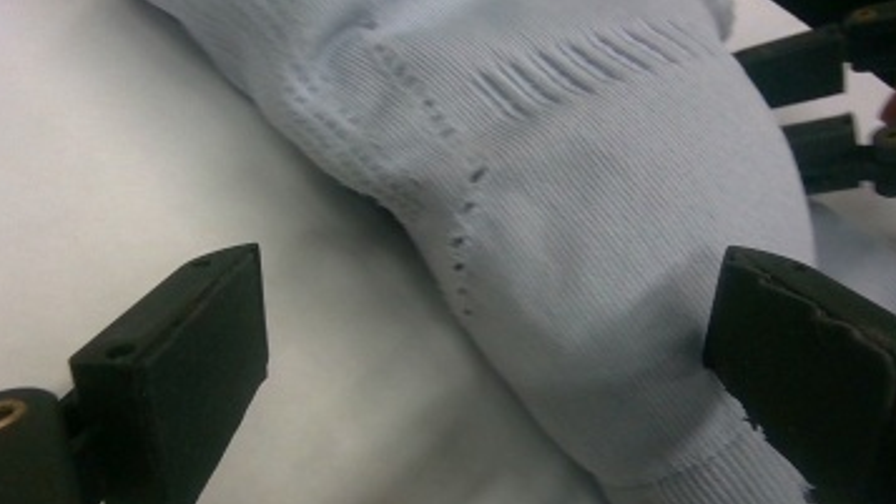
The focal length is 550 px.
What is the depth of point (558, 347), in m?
0.12
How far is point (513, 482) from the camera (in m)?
0.14
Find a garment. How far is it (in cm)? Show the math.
Location: (513, 89)
Endpoints: (456, 312), (731, 59)
Size in pixels = √((731 − 456)² + (312 − 59)²) = 374 px
Physical size ≈ 9.6 cm
Depth = focal length × physical size ÷ size in pixels = 550 × 9.6 ÷ 374 = 14.1 cm
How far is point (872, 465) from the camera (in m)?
0.07
